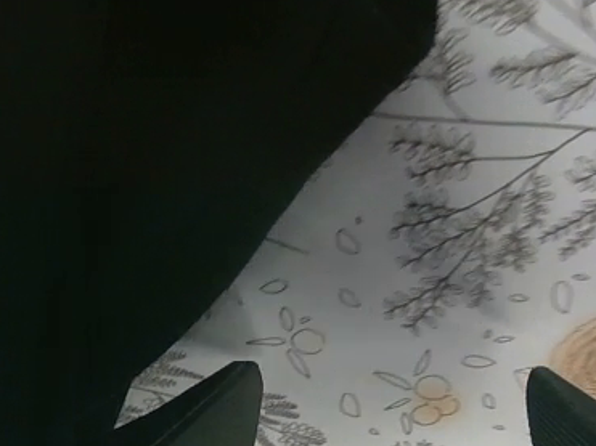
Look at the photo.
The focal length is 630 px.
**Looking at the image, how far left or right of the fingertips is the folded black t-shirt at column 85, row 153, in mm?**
Left by 61 millimetres

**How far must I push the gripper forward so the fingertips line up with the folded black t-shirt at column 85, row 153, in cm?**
2.3 centimetres

